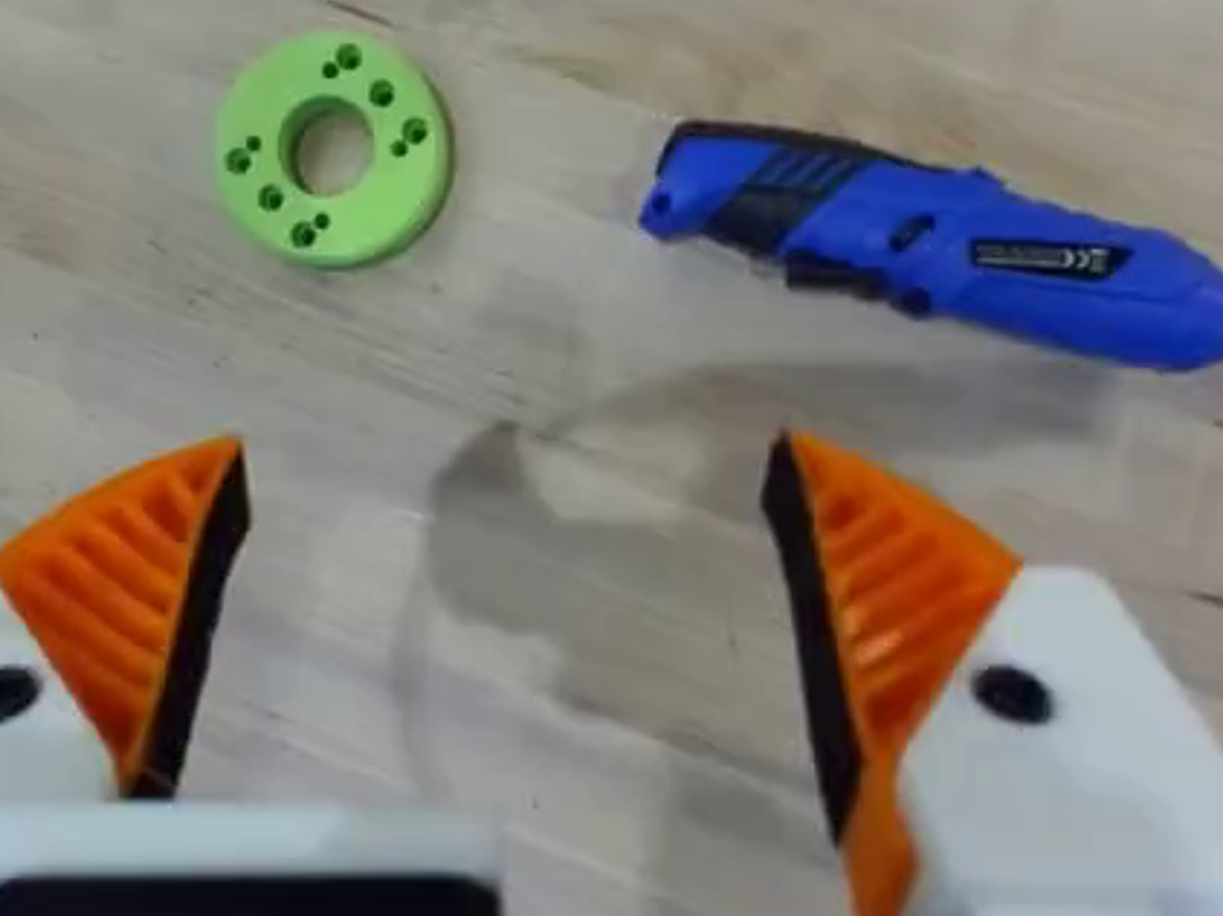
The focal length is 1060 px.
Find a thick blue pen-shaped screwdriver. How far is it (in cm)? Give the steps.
Position in the image: (902, 233)
Edges: (964, 321), (996, 180)
Apparent span = √((996 - 964)² + (321 - 180)²) = 145 px
True span ≈ 4.8 cm
Distance from the camera = focal length × true span / apparent span = 1060 × 4.8 / 145 = 35.1 cm
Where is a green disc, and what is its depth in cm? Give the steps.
Position in the image: (323, 73)
Edges: (215, 150), (450, 150)
Apparent span = 450 - 215 = 235 px
True span ≈ 9.0 cm
Distance from the camera = focal length × true span / apparent span = 1060 × 9.0 / 235 = 40.6 cm
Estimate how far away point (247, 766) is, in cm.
42.3
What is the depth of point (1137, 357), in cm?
34.7
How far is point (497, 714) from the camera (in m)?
0.41
